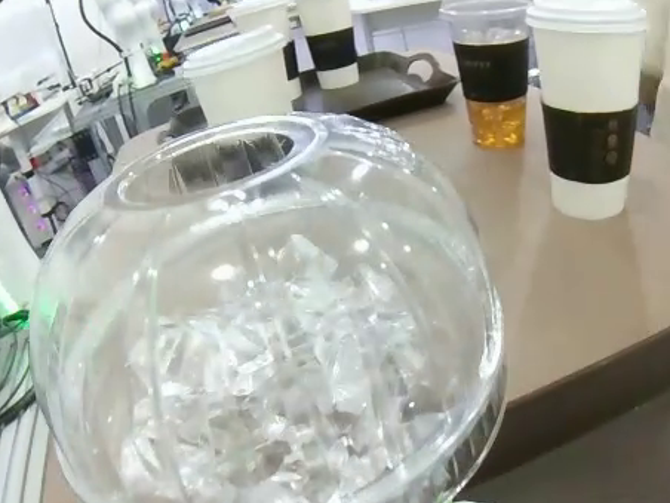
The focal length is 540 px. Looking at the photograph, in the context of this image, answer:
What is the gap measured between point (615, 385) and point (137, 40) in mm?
2451

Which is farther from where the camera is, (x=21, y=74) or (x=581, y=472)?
(x=21, y=74)

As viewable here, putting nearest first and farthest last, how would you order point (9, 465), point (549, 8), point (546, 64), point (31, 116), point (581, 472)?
point (581, 472), point (549, 8), point (546, 64), point (9, 465), point (31, 116)

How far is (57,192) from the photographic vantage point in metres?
2.70

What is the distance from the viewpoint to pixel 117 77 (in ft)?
7.46

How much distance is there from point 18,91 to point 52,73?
0.23 m

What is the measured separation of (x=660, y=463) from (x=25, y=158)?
2602mm

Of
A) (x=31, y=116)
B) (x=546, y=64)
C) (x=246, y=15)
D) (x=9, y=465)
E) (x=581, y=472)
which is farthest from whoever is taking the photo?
(x=31, y=116)

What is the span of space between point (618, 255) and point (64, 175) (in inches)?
117.78

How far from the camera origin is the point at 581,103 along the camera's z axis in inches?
13.22

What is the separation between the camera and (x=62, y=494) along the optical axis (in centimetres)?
27.2

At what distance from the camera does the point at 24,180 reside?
2461 millimetres

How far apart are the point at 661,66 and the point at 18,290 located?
973 millimetres

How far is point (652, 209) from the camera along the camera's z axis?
0.38 metres

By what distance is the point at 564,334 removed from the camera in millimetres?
292

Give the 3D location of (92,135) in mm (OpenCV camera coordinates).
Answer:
(-1140, -559, 2322)

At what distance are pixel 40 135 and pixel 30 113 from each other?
42.8 centimetres

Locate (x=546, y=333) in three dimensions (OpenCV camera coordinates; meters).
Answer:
(0.124, 0.047, 0.297)

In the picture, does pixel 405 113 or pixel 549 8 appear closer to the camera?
pixel 549 8

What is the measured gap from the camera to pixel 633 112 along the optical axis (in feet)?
1.11

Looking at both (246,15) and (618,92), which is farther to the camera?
(246,15)

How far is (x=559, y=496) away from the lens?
0.669 feet

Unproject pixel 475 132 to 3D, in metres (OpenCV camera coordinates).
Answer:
(0.144, -0.126, 0.542)
